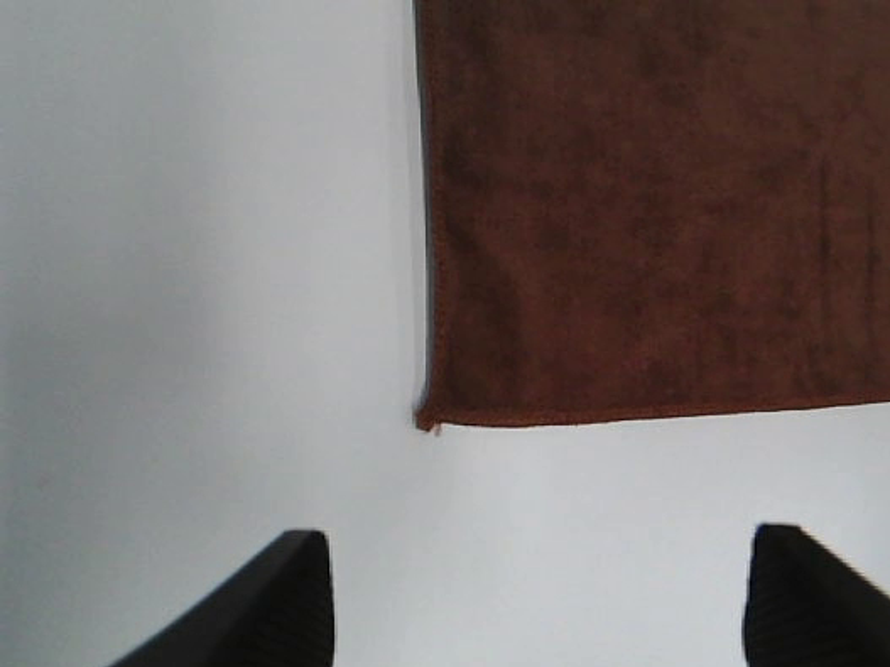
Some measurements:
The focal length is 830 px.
How far is the towel at (710, 203) from the fingertips, broken down into sideways, up-down and forward-back? Answer in centimeters. Tell me briefly.
The towel at (710, 203) is 7.0 centimetres right, 1.8 centimetres up and 22.1 centimetres forward.
